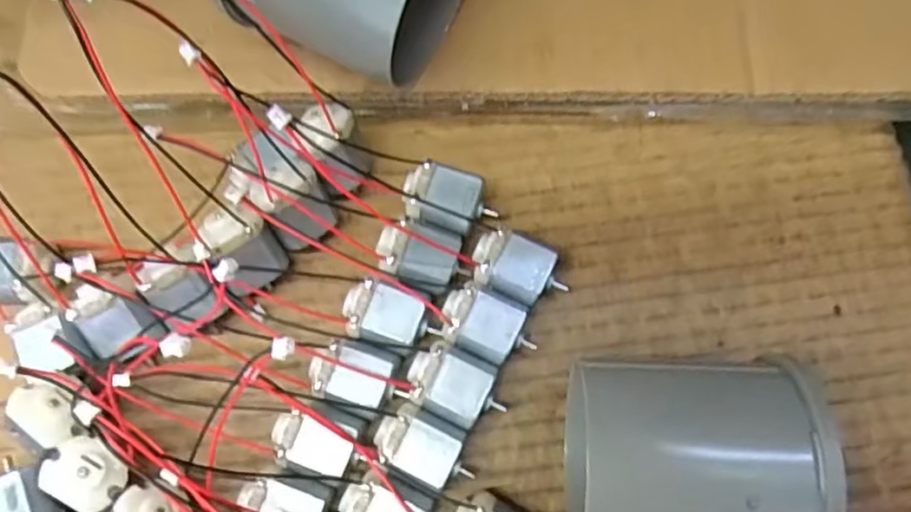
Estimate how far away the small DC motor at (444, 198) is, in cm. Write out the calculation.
Edges: (403, 184), (498, 214)
Actual size ≈ 3.1 cm
Size in the image = √((498 - 403)² + (214 - 184)²) = 100 px
Focal length ≈ 640 px
Depth = focal length × actual size / size in the image = 640 × 3.1 / 100 = 19.8 cm
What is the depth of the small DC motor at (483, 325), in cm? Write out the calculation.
Edges: (444, 301), (536, 348)
Actual size ≈ 3.0 cm
Size in the image = √((536 - 444)² + (348 - 301)²) = 103 px
Depth = focal length × actual size / size in the image = 640 × 3.0 / 103 = 18.6 cm
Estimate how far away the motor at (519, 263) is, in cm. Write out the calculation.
Edges: (474, 247), (568, 290)
Actual size ≈ 3.1 cm
Size in the image = √((568 - 474)² + (290 - 247)²) = 103 px
Depth = focal length × actual size / size in the image = 640 × 3.1 / 103 = 19.3 cm
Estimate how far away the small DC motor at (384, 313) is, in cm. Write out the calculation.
Edges: (342, 310), (426, 310)
Actual size ≈ 2.5 cm
Size in the image = 426 - 342 = 84 px
Depth = focal length × actual size / size in the image = 640 × 2.5 / 84 = 19.0 cm
